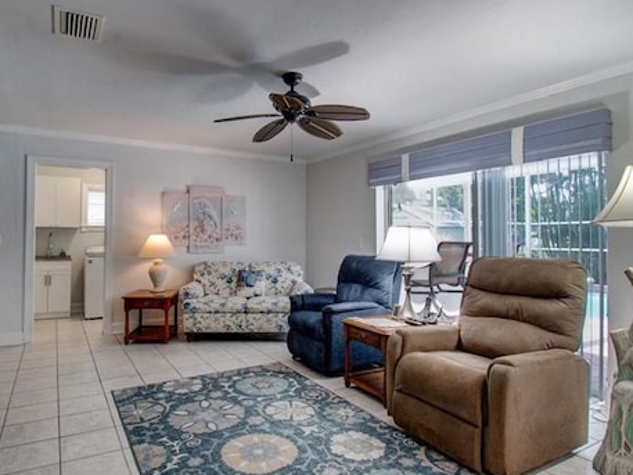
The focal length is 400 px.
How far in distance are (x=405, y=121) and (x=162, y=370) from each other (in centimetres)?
334

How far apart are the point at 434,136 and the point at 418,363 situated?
2615 mm

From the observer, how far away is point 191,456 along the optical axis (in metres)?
2.10

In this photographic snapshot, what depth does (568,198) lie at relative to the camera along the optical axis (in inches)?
130

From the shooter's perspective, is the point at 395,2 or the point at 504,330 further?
the point at 504,330

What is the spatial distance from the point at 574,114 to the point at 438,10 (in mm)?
1615

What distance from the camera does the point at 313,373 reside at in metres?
3.51

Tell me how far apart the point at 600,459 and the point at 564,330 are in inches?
25.0

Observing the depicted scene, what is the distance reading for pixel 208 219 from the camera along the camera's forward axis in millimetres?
5125

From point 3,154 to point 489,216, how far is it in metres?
4.94

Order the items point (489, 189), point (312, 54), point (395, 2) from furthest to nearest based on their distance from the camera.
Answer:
point (489, 189), point (312, 54), point (395, 2)

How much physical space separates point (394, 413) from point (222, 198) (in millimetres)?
3573

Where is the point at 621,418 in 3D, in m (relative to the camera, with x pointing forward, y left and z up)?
(2.17, -1.48, -0.89)

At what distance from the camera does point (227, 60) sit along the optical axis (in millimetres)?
2576

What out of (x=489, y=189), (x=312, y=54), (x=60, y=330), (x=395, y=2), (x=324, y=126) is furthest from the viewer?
(x=60, y=330)

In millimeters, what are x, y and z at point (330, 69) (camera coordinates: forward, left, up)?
(2831, -85, 1189)

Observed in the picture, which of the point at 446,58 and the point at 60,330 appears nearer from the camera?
the point at 446,58

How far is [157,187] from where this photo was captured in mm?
4776

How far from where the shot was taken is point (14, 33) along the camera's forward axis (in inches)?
83.4

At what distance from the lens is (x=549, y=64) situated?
288 cm

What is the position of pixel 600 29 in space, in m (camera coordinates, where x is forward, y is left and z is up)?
(2.44, -1.59, 1.18)

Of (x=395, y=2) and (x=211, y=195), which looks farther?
(x=211, y=195)

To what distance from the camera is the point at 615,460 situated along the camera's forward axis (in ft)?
7.08
